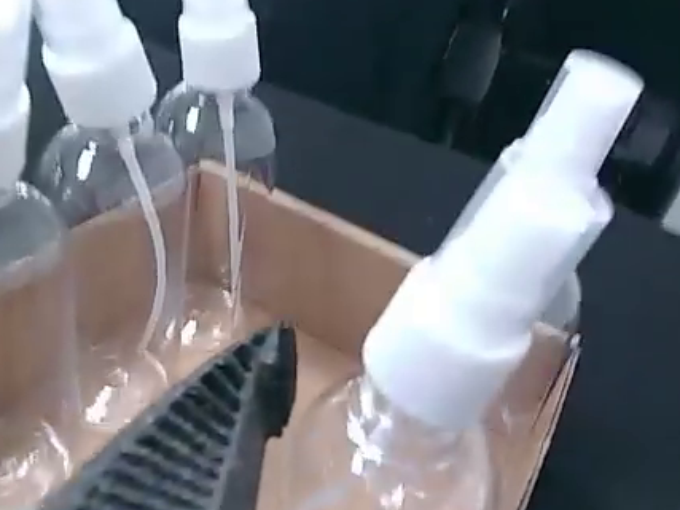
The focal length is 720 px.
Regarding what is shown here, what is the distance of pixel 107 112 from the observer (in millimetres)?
174

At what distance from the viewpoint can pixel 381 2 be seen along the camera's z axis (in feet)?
2.155

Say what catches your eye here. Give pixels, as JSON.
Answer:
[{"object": "tilted bottle", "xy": [486, 305]}]

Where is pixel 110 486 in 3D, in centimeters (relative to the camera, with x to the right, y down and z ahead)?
(-2.8, 2.8, 9.1)

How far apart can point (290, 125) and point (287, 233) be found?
0.515 feet

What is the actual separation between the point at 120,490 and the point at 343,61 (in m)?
0.642

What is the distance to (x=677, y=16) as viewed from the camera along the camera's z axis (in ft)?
4.122

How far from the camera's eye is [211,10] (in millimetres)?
194

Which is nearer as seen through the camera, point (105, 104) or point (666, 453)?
point (105, 104)

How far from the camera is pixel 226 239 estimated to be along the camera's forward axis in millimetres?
256

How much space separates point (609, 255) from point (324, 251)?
17.5 centimetres

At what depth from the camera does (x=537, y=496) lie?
0.245 meters

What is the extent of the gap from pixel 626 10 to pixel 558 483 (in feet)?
3.955

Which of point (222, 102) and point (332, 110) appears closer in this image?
point (222, 102)

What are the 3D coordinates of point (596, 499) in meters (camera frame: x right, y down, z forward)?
(0.087, 0.082, 0.247)

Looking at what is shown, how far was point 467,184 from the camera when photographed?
0.389 metres

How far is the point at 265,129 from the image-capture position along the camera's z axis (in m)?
0.231
